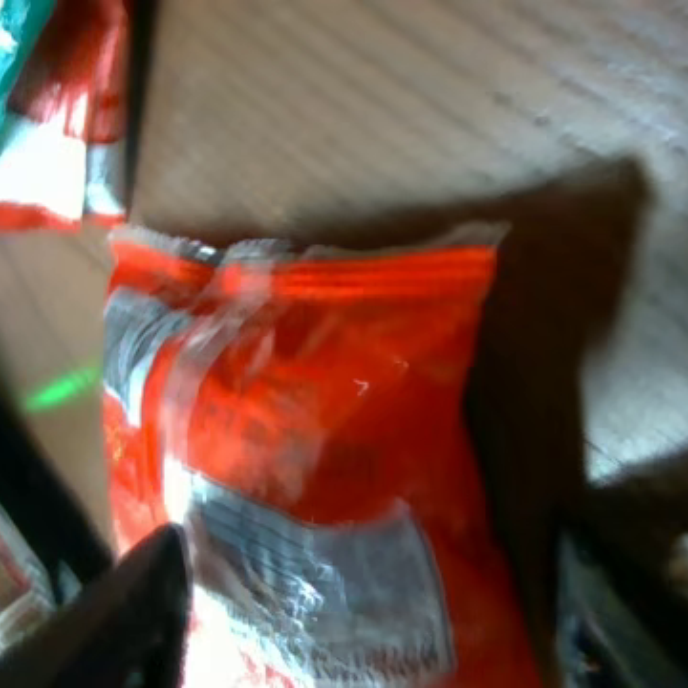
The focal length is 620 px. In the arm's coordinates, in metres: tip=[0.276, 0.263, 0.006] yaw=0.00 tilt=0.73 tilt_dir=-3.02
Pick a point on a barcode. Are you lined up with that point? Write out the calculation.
Barcode: at (140, 318)
Where the gripper would land, going straight down: (356, 569)
Gap right in the image ≈ -0.052 m
Gap up in the image ≈ 0.025 m
Image right, in the arm's axes = (cos(yaw), sin(yaw)) = (cos(0.00), sin(0.00)) = (1.000, 0.000)
Image up, in the arm's axes = (-sin(yaw), cos(yaw)) = (0.000, 1.000)
Move = gap right * image right + gap up * image up = -0.052 * (1.000, 0.000) + 0.025 * (0.000, 1.000) = (-0.052, 0.025) m
Target = tip + move = (0.276, 0.263) + (-0.052, 0.025) = (0.224, 0.288) m
Length of the move = sqrt((-0.052)^2 + 0.025^2) = 0.058 m
Lined up (within 0.02 m)? 0.058 >= 0.02, so no
